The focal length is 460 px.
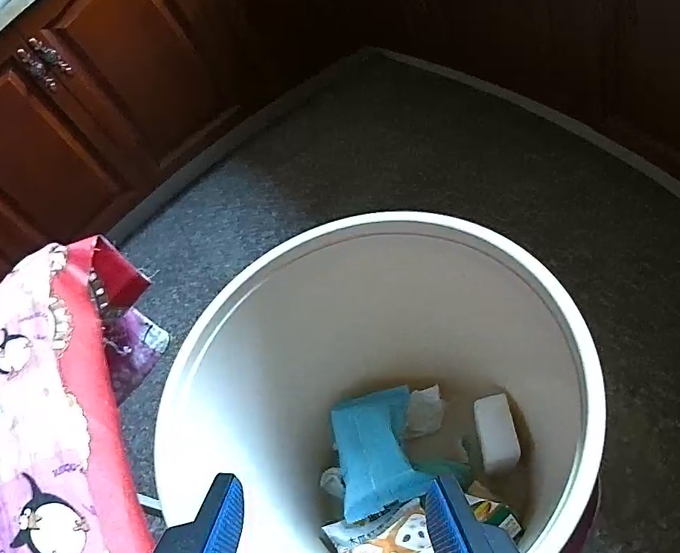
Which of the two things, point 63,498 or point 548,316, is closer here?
point 63,498

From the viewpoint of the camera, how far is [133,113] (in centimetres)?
112.8

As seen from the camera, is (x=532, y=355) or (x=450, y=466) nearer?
(x=532, y=355)

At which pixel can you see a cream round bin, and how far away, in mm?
[249, 378], 357 mm

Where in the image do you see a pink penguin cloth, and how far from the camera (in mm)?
(11, 423), 218 mm

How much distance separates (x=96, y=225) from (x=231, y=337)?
3.694 feet

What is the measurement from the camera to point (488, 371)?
1.298 ft

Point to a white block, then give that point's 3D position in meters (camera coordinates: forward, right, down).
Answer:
(497, 434), at (0.377, 0.142, 0.137)

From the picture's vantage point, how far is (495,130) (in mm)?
1025

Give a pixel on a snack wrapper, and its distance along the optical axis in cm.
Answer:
(383, 550), 30.3 cm

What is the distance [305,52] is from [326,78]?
120 millimetres

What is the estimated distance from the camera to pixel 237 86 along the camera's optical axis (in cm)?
125.5

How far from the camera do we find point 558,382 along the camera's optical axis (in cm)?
26.1

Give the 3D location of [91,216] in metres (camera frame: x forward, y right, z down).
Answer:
(1.212, -0.719, -0.207)

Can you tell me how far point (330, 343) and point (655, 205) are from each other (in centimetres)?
76.5

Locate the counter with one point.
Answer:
(12, 10)

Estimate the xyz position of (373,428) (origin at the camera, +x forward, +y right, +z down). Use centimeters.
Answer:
(41.5, 3.2, 14.2)

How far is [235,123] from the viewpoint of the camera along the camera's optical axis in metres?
1.321

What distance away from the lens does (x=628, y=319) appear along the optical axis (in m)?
0.658

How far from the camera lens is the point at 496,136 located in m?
1.013

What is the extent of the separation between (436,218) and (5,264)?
1.314 m

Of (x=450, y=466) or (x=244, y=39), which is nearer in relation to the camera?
(x=450, y=466)

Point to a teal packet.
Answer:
(372, 453)
